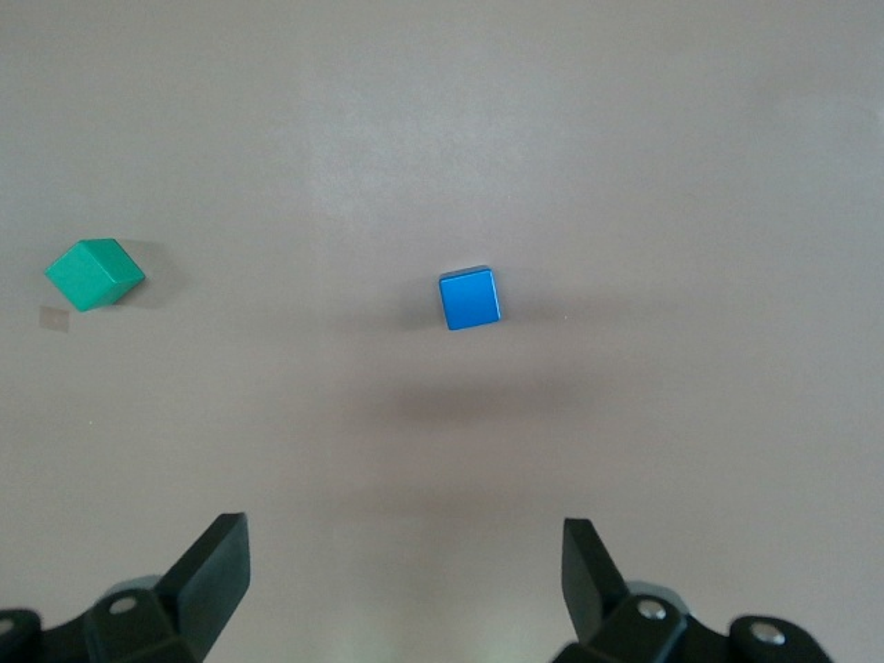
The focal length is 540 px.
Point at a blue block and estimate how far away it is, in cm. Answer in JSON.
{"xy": [471, 304], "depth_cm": 49.4}
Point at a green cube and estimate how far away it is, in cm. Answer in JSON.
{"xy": [97, 272], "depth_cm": 48.8}
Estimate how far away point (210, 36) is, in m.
0.489
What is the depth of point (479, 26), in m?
0.486
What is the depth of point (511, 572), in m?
0.607
